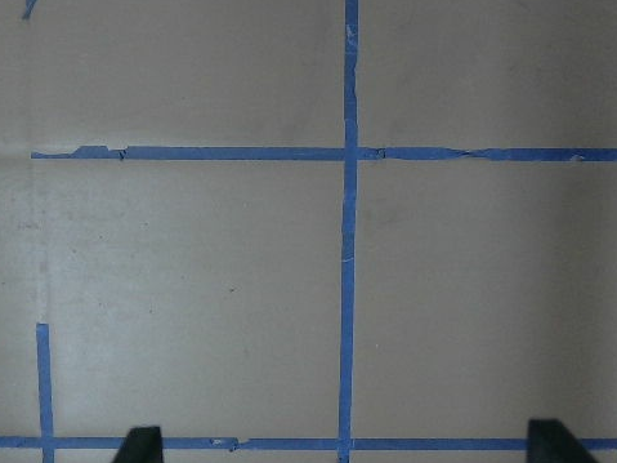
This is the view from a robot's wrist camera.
[request] distance camera the surface at x=551, y=111
[reply] 47.2 cm
[request] the depth at the surface at x=443, y=88?
[reply] 46.7 cm
[request] please estimate depth for the surface at x=419, y=440
[reply] 50.6 cm
[request] So is the surface at x=504, y=379 further from the camera than 110 cm, would you say? Reply YES or NO.
[reply] NO
[request] What's the camera depth reading for the surface at x=595, y=199?
[reply] 48.2 cm
[request] depth from camera for the surface at x=562, y=50
[reply] 46.6 cm
